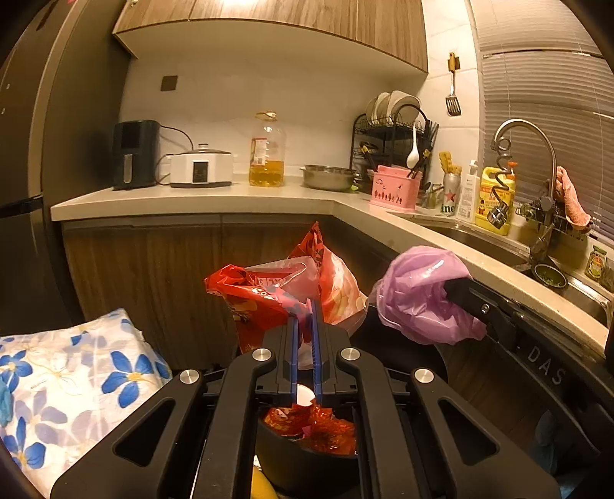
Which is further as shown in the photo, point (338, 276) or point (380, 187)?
point (380, 187)

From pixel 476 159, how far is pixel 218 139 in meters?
1.183

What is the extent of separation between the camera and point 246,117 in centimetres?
104.3

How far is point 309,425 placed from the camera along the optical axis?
0.909ft

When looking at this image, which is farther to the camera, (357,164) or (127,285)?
(357,164)

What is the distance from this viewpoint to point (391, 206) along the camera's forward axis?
709mm

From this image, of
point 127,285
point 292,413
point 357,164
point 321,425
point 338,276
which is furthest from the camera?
point 357,164

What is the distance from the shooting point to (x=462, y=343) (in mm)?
299

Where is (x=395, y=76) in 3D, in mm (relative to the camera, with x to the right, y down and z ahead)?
(526, -1016, 1033)

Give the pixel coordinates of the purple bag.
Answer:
[415,292]

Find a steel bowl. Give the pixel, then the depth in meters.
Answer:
[329,177], 1.041 meters

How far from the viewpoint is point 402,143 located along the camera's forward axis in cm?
104.7

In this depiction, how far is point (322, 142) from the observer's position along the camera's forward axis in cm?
121.0

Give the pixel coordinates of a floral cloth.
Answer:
[76, 377]

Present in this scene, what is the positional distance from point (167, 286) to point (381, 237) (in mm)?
652

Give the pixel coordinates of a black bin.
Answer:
(307, 458)

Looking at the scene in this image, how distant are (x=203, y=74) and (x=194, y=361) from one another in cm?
136.0

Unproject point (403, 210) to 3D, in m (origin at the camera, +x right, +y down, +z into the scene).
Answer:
(0.304, -0.124, 0.681)

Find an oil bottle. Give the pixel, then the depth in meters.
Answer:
(267, 153), 0.945 meters

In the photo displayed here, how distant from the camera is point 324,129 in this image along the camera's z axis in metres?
1.186

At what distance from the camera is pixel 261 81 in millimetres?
995

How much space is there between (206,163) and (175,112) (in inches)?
18.97
